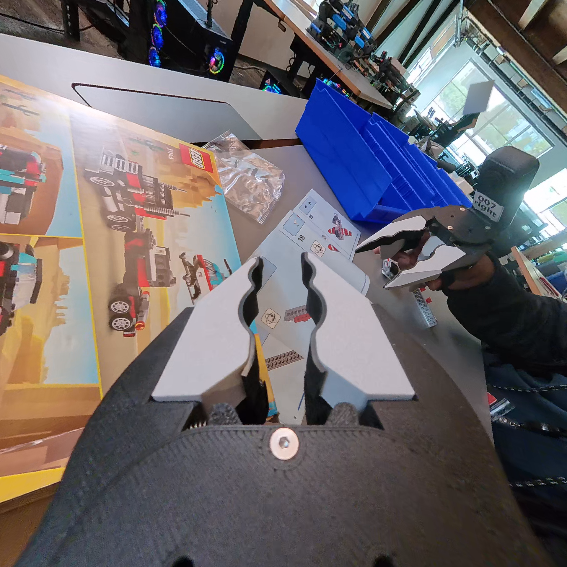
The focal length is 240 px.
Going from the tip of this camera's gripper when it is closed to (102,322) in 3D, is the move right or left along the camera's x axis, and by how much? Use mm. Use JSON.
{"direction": "left", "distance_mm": 95}

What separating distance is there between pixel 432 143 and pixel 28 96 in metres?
2.129

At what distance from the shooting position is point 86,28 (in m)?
1.509

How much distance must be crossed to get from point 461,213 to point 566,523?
0.411 meters

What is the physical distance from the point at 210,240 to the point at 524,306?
0.488m

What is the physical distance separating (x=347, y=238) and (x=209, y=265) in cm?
30.0

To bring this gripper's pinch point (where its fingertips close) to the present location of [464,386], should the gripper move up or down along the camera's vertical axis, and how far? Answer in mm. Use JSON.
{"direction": "down", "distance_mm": 182}

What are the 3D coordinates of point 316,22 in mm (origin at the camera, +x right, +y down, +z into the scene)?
(248, -1977, 1805)

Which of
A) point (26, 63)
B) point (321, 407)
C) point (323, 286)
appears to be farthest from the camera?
point (26, 63)

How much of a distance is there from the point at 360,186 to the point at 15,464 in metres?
0.491

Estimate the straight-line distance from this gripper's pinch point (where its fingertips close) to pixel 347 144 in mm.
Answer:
400

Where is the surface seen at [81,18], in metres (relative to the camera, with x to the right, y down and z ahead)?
(-1.371, -1.798, 1.616)

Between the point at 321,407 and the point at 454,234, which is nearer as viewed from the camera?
the point at 321,407

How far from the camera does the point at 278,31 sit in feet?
9.922

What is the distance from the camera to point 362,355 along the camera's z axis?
0.074 meters

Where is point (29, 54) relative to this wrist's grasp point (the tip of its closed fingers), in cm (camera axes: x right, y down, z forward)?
(-26.6, -22.4, 9.7)

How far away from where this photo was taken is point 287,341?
23.7cm

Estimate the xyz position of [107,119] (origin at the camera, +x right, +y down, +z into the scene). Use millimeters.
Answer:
(-147, -137, 198)

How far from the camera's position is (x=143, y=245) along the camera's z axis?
158mm

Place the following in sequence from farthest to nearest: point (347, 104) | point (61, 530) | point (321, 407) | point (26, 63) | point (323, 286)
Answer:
point (347, 104)
point (26, 63)
point (321, 407)
point (323, 286)
point (61, 530)

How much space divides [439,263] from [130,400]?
313 mm

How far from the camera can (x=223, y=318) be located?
8.9 centimetres

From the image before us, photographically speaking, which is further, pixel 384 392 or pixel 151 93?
pixel 151 93

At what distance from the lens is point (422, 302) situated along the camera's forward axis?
1.428 feet

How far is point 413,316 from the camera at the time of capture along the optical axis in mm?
409

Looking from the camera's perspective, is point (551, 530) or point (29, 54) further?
point (551, 530)

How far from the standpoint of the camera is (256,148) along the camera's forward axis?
0.435 m
